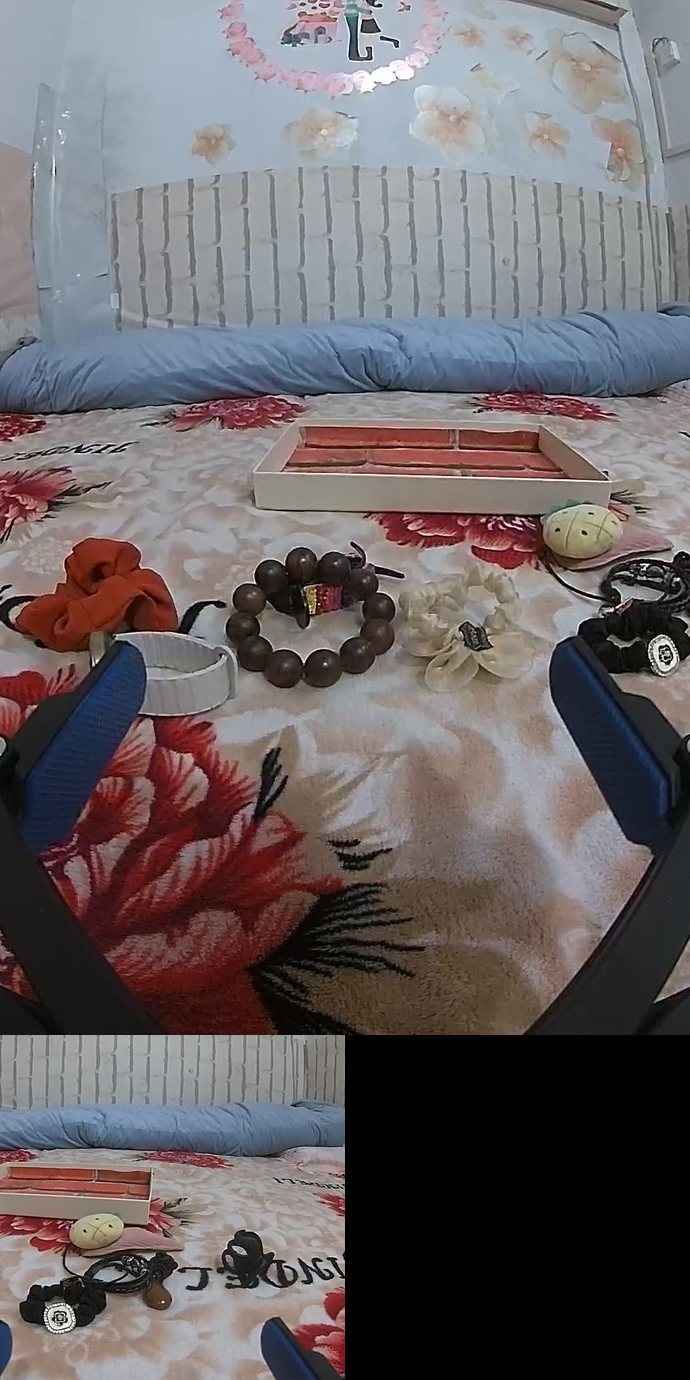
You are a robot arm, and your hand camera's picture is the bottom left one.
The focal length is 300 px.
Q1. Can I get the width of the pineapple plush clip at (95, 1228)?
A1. 3.9 cm

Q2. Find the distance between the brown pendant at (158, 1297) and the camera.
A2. 25.9 cm

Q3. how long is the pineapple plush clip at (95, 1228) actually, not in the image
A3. 6.1 cm

